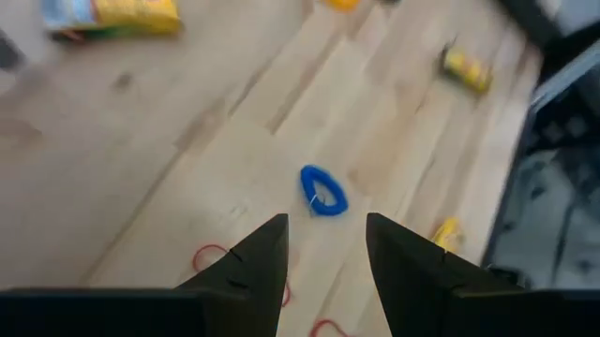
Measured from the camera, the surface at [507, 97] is 48 centimetres away.
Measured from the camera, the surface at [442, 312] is 6 centimetres away.
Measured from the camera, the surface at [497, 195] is 43 centimetres away.
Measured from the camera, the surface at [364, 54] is 36 centimetres away.
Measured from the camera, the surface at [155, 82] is 26 centimetres away.
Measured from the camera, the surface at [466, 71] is 41 centimetres away.
